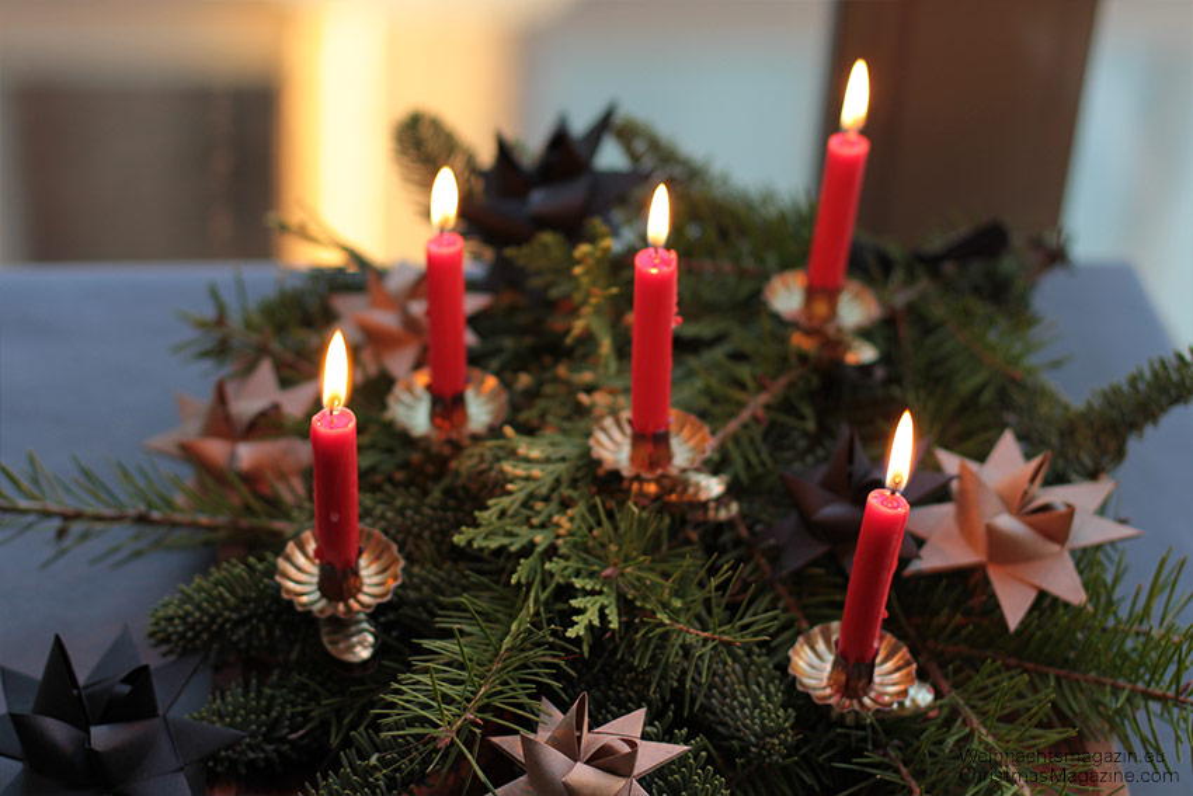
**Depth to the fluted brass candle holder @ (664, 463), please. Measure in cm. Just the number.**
61.1

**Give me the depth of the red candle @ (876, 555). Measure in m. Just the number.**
0.547

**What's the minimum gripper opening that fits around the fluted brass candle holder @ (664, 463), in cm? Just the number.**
3.3

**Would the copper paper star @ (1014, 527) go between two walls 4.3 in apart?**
Yep

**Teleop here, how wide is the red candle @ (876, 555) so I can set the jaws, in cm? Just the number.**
1.2

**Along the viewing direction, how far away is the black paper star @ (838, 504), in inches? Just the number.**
23.8

